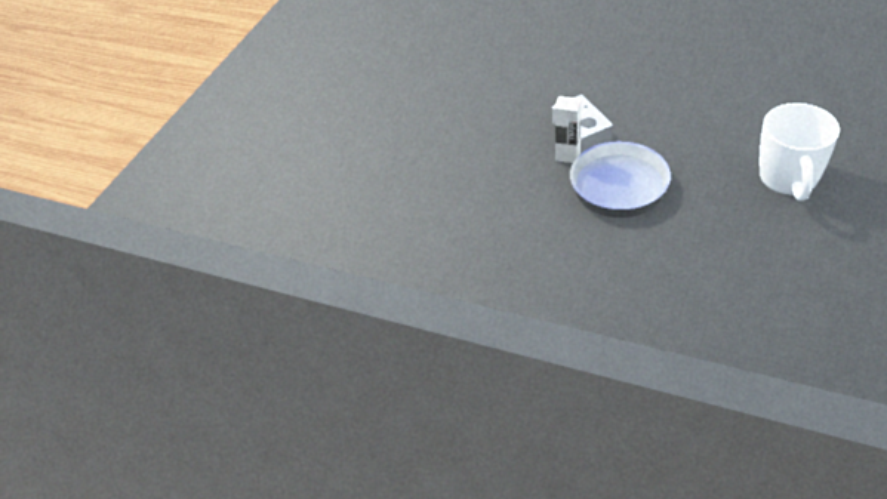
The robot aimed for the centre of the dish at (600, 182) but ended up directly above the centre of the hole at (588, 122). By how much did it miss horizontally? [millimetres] 88
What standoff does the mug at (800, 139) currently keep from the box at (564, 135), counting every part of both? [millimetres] 195
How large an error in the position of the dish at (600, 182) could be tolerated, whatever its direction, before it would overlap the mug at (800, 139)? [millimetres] 98
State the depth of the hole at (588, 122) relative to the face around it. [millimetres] 14
